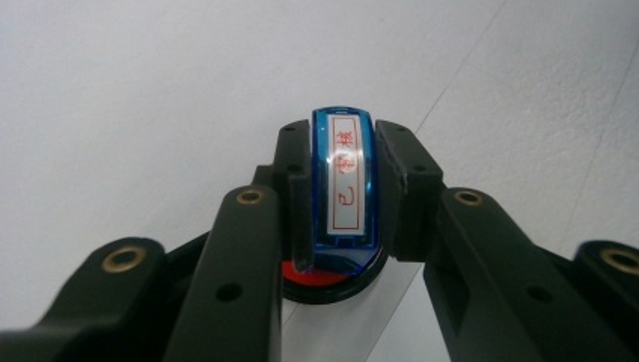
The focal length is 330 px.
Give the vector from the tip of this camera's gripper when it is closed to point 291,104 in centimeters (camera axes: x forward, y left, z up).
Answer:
(7.4, 2.0, 3.8)

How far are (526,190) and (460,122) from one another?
51 millimetres

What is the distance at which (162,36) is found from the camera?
19.2 cm

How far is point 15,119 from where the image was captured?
163 mm

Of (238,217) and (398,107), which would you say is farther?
(398,107)

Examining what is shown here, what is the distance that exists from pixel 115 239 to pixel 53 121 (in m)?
0.074

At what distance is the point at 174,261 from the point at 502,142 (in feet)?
0.594

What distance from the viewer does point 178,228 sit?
149 mm

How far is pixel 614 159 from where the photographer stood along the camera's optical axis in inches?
7.38

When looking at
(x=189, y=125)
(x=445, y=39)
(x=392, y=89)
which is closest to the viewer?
(x=189, y=125)

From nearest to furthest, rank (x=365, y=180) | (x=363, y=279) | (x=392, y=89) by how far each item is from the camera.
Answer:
(x=365, y=180) < (x=363, y=279) < (x=392, y=89)

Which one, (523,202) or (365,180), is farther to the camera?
(523,202)

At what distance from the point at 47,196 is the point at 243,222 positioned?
13.4cm

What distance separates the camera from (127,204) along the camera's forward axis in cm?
15.1

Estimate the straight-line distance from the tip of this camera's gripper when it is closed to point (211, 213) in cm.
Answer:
7.4

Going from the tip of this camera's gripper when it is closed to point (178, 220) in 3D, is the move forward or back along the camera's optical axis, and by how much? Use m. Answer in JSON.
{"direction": "forward", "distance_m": 0.043}

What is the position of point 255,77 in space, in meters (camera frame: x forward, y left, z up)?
(0.186, 0.037, 0.059)

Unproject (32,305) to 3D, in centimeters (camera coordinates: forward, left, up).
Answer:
(13.1, 11.6, -5.0)

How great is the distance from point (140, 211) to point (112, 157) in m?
0.033

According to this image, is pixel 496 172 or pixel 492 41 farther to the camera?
pixel 492 41

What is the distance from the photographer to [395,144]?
9.8cm

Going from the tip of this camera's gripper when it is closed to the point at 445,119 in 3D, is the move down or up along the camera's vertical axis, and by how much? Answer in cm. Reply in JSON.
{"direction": "up", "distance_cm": 3.0}

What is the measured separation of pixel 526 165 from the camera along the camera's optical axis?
0.180 metres

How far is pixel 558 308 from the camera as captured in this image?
0.051 m

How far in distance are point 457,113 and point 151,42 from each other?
183 millimetres

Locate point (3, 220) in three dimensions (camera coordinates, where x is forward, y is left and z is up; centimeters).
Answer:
(14.3, 13.9, -1.8)

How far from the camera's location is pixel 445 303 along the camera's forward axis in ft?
0.253
